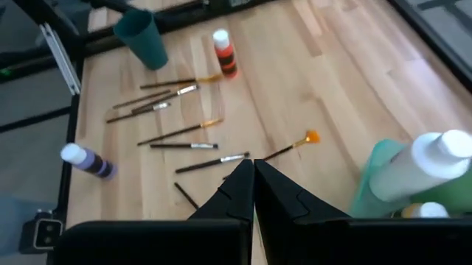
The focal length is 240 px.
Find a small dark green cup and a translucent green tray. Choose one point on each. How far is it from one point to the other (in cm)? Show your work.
Small dark green cup: at (131, 29), depth ≈ 49.6 cm
Translucent green tray: at (369, 207), depth ≈ 34.5 cm
Offset across the image ≈ 52.6 cm
Depth offset = 49.6 − 34.5 = 15.1 cm
Distance = √(offset across the image² + depth offset²) = √(52.6² + 15.1²) = 54.7 cm
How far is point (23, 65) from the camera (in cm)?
61.0
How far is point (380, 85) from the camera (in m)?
0.433
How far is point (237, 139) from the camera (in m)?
0.429
